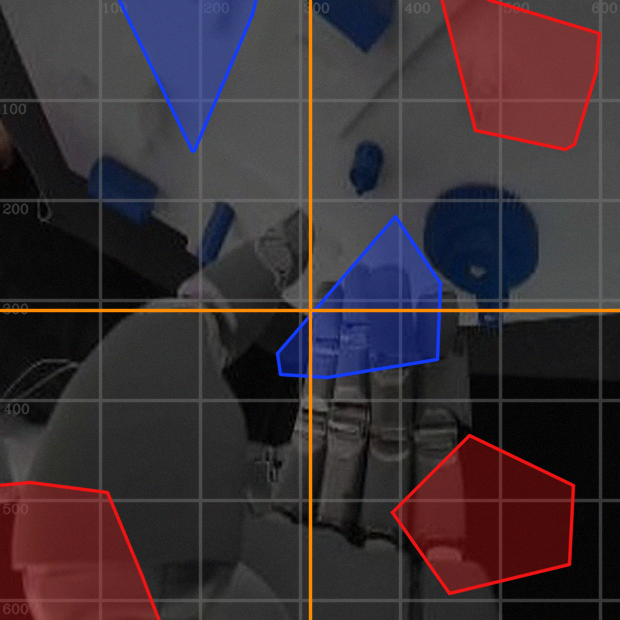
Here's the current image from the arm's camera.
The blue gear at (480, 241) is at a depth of 12.0 cm.
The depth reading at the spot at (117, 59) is 11.0 cm.
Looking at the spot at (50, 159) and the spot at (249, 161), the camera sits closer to the spot at (249, 161).
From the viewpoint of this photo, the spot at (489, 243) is 11.9 cm away.
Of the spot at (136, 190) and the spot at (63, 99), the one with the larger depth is the spot at (136, 190).
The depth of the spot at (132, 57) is 11.0 cm.
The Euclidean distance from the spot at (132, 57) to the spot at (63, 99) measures 6.6 cm.
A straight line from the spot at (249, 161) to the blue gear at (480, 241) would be 13.1 cm long.
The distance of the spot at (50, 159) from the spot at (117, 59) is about 24.1 cm.
